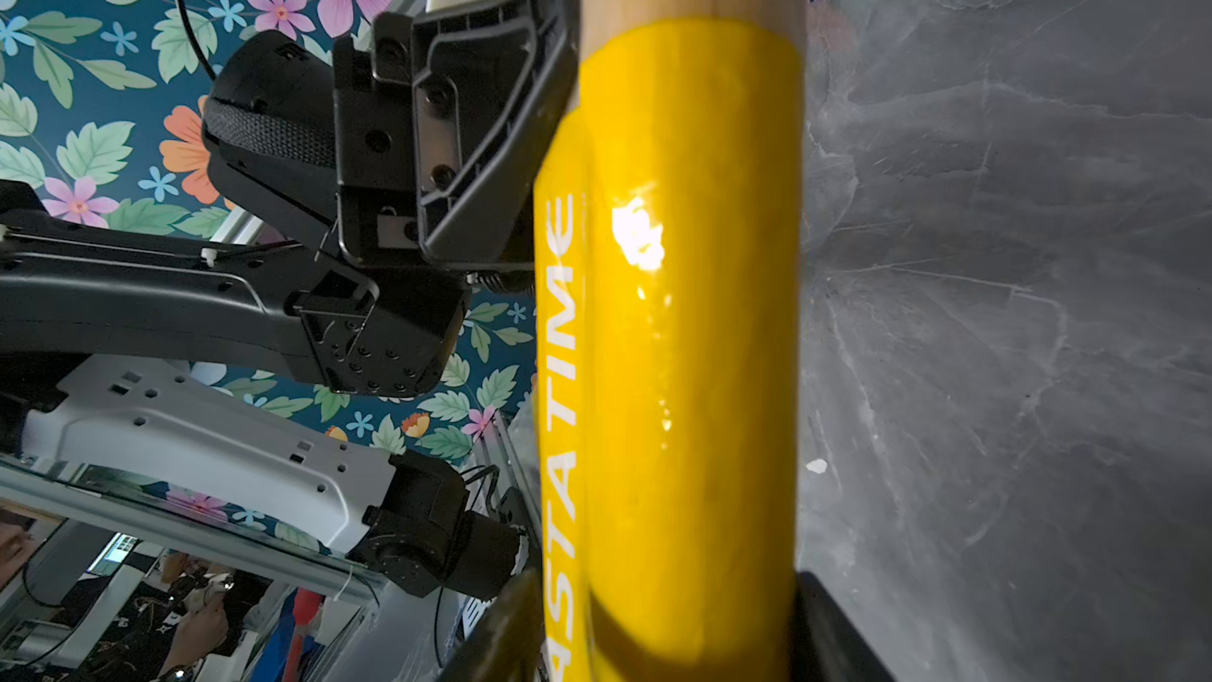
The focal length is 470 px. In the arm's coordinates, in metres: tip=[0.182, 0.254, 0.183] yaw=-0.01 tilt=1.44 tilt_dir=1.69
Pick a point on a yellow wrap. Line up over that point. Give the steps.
Yellow wrap: at (666, 393)
Going straight down, the gripper lands at: (652, 594)
Error right in the picture ≈ 0.035 m
Error up in the picture ≈ 0.004 m
Picture right, in the arm's axes = (cos(yaw), sin(yaw)) = (cos(-0.01), sin(-0.01)) = (1.000, -0.010)
Picture up, in the arm's axes = (-sin(yaw), cos(yaw)) = (0.010, 1.000)
Move = error right × picture right + error up × picture up = 0.035 × (1.000, -0.010) + 0.004 × (0.010, 1.000) = (0.035, 0.004) m
Goal = tip + move = (0.182, 0.254) + (0.035, 0.004) = (0.217, 0.258) m
Length of the move = √(0.035² + 0.004²) = 0.035 m
Lined up before the move (within 0.02 m)? 0.035 ≥ 0.02, so no
